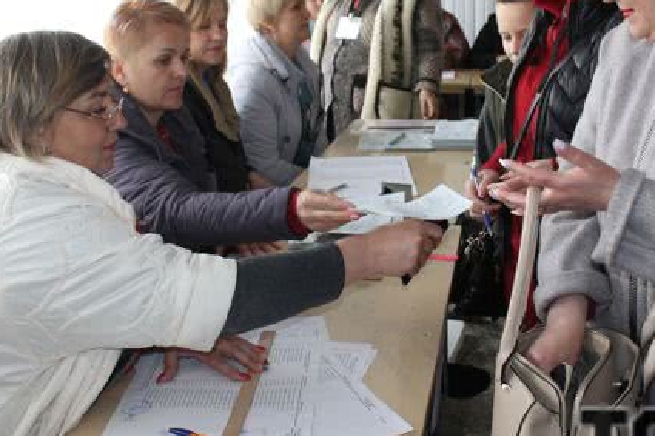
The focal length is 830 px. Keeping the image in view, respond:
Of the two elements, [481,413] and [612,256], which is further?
[481,413]

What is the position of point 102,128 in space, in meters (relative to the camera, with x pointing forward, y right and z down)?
(1.60, -0.43, -0.17)

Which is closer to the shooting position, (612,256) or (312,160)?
(612,256)

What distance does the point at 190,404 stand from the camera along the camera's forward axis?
1468mm

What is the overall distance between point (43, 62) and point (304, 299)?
25.5 inches

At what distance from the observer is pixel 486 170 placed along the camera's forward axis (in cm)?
196

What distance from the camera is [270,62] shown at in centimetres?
330

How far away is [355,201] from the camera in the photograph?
2496 millimetres

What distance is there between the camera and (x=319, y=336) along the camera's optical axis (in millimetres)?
1711

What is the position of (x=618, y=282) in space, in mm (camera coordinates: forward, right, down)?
(1331, 473, 105)

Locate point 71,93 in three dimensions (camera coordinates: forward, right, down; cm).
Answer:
(153, -47, -23)

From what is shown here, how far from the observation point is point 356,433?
135 cm

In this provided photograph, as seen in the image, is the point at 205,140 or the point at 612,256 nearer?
the point at 612,256

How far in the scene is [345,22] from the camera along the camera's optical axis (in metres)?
4.43

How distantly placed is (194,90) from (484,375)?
5.13 feet

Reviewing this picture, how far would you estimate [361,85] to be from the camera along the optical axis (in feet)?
14.6

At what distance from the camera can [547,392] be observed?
1.12 metres

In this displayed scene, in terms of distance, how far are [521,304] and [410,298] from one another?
0.71m

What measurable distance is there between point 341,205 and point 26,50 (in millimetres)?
765

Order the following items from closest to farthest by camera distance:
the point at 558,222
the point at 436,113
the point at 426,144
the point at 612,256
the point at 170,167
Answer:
1. the point at 612,256
2. the point at 558,222
3. the point at 170,167
4. the point at 426,144
5. the point at 436,113

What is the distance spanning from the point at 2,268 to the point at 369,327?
732mm

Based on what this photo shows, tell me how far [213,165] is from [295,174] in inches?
19.3

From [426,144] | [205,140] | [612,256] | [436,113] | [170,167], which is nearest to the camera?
[612,256]
